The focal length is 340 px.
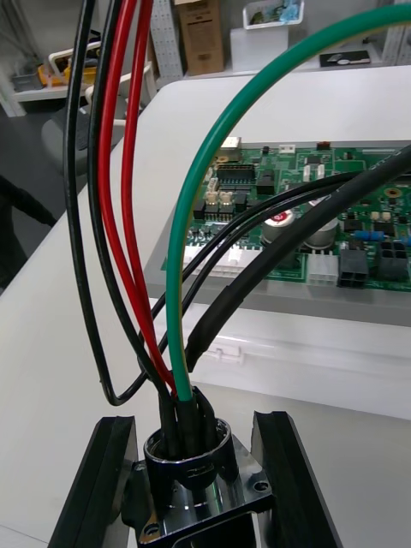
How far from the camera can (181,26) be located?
2053 millimetres

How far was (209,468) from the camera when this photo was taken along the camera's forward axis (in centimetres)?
8.7

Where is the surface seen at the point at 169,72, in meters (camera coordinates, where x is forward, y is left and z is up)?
(2.260, 0.221, 1.361)

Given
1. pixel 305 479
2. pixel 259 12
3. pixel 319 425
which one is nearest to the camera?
pixel 305 479

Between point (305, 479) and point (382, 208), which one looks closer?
point (305, 479)

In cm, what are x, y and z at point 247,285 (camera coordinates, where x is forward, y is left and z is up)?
(9.3, -1.2, -0.4)

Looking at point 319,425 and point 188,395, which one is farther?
point 319,425

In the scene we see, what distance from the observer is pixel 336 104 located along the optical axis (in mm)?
627

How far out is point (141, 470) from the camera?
9.4cm

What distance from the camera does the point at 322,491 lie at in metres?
0.232

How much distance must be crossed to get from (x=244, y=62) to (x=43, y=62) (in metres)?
1.661

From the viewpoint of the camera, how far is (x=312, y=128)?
0.580m

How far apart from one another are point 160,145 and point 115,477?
623 millimetres

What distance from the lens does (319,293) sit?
0.551 feet

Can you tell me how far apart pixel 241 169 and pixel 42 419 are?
0.275m

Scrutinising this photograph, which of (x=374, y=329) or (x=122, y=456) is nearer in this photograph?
(x=122, y=456)

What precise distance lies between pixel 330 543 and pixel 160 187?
20.17 inches

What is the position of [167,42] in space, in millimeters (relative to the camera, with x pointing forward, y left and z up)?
(2130, 225, 1478)

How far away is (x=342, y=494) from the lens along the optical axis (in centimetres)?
22.9

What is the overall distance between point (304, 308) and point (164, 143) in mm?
539

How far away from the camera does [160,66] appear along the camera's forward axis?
2.244 metres

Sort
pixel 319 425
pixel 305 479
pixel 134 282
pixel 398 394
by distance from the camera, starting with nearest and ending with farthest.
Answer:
1. pixel 305 479
2. pixel 134 282
3. pixel 398 394
4. pixel 319 425

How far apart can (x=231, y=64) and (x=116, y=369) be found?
2458 mm
